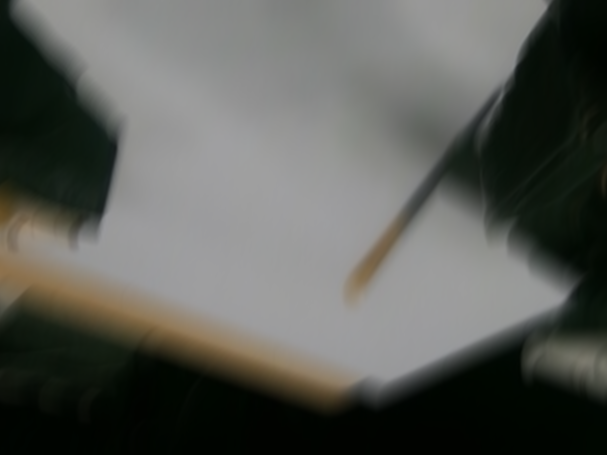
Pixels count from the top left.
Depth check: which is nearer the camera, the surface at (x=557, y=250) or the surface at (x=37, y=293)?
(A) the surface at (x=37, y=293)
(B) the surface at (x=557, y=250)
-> (B)
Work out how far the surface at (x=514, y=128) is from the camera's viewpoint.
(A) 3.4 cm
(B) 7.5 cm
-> (B)
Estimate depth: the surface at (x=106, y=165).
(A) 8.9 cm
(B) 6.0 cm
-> (A)
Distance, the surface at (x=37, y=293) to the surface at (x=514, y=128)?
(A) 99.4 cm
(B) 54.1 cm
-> (B)
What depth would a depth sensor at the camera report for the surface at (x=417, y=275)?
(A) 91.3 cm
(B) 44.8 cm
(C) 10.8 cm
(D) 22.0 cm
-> (B)
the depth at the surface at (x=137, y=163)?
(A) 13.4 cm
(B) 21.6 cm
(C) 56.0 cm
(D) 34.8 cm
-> (D)
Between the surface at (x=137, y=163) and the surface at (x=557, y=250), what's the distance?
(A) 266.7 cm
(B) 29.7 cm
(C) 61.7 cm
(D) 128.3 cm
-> (B)
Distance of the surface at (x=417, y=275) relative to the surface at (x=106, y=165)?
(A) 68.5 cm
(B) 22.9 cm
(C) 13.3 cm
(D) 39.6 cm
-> (D)
